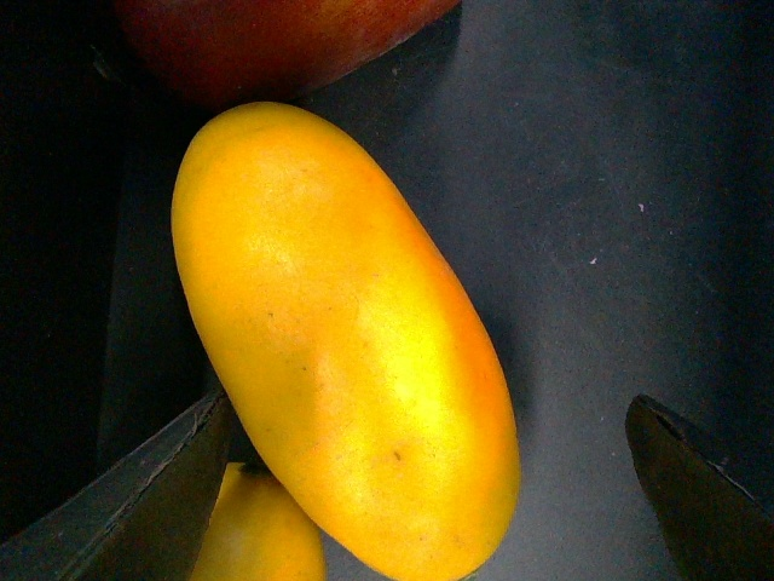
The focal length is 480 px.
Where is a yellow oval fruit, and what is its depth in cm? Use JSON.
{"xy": [345, 338], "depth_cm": 9.1}
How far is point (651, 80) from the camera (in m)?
0.165
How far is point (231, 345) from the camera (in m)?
0.096
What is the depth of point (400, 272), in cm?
9.5
